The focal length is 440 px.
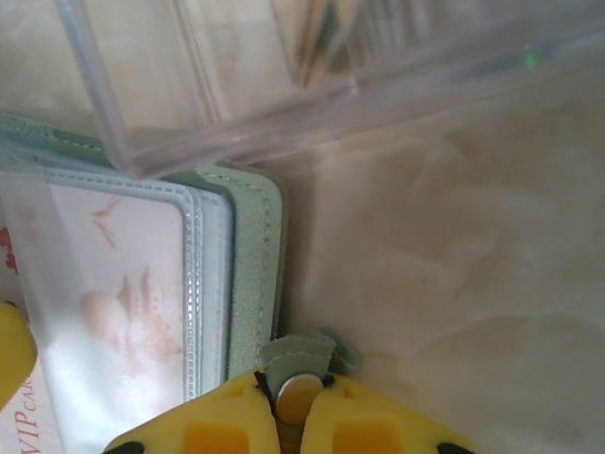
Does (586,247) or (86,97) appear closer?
(586,247)

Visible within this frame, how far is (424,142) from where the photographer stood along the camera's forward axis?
0.242ft

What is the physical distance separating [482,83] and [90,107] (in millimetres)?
82

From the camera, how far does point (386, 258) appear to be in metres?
0.082

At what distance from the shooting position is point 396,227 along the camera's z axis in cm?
8.0

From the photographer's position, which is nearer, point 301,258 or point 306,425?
point 306,425

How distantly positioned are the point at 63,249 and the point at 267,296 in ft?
0.160

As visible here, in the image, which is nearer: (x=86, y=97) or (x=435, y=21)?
(x=435, y=21)

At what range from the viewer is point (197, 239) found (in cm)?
8.4

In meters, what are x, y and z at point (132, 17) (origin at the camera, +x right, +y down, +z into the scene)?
(-0.034, -0.042, 0.087)

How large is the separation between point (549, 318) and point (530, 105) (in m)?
0.036

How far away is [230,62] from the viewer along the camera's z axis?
82 millimetres

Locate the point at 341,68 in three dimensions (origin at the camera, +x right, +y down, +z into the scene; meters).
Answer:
(0.007, -0.027, 0.075)

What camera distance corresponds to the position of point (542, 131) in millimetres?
67

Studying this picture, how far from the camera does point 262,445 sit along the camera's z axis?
62 millimetres

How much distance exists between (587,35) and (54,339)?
126 mm

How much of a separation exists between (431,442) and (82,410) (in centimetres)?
9.5

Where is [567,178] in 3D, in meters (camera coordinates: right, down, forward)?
(0.041, -0.007, 0.068)

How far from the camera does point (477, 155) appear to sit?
0.234ft

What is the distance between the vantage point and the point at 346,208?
8.2cm

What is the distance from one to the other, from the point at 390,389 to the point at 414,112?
5.5 centimetres
